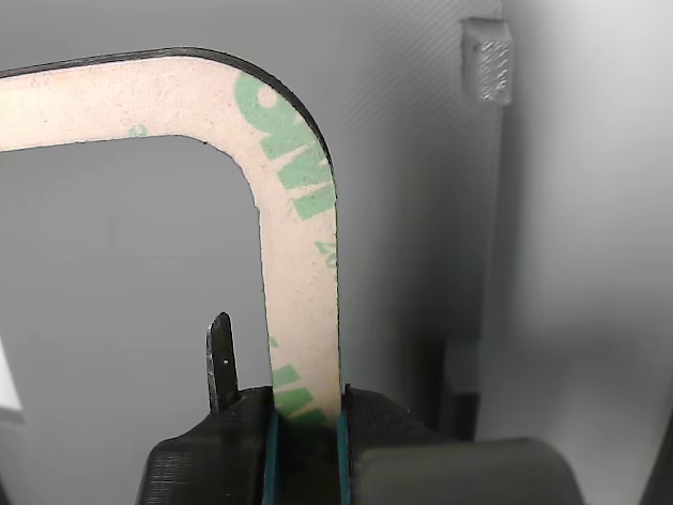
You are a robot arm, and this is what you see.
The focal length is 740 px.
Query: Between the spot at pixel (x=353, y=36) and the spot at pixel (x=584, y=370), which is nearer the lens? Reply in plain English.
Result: The spot at pixel (x=353, y=36), it seems.
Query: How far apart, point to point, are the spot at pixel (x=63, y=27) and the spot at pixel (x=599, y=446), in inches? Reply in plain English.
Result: Around 9 inches, point to point.
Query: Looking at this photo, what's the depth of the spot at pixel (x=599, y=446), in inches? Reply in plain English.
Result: Maybe 10 inches.
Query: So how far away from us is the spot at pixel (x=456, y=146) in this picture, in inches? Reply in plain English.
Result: The depth is 6 inches.
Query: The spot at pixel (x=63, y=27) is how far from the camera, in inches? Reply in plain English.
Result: Maybe 6 inches.
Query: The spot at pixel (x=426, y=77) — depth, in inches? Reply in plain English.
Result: It's about 6 inches away.
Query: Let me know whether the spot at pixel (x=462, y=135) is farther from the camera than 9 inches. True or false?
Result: false
